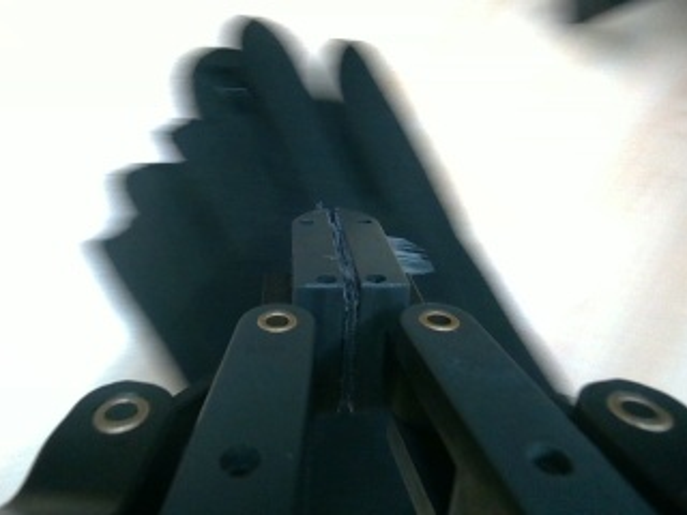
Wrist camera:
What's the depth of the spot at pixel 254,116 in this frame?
0.174 meters
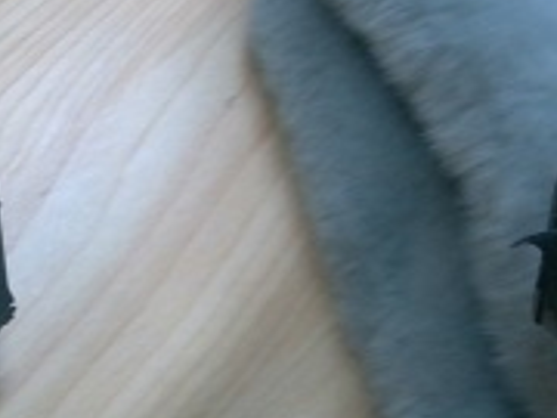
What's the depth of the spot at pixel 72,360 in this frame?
0.160 meters
